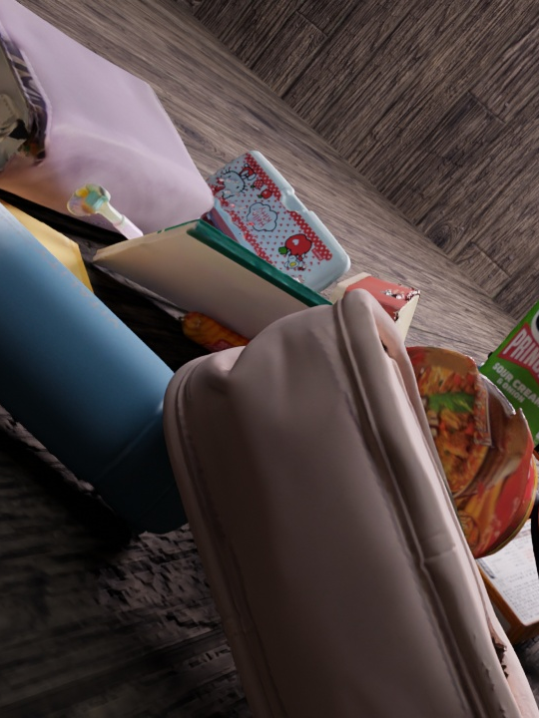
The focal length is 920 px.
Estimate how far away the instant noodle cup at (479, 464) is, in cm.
58.6
